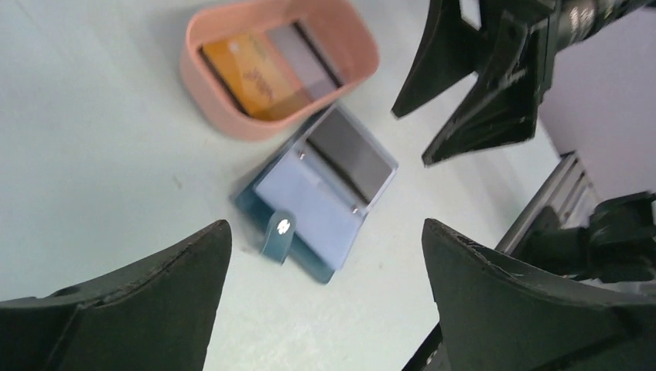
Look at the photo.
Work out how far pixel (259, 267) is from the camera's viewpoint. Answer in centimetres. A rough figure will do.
26
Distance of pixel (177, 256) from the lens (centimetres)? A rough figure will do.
10
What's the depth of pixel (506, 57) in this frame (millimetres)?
198
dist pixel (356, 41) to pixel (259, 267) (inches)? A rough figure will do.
10
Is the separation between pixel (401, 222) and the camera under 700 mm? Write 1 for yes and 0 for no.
1
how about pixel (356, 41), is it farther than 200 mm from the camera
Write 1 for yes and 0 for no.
1
